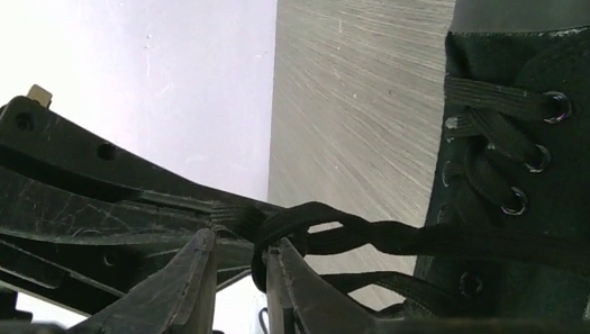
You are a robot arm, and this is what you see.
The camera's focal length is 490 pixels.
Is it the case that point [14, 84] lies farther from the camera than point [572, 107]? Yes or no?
yes
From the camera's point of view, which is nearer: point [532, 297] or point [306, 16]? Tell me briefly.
Point [532, 297], by the look of it.
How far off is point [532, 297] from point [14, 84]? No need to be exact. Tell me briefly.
approx 702 mm
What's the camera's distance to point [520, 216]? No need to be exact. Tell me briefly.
About 160 mm from the camera.
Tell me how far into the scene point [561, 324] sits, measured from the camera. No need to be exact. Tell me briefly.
36 mm, roughly.
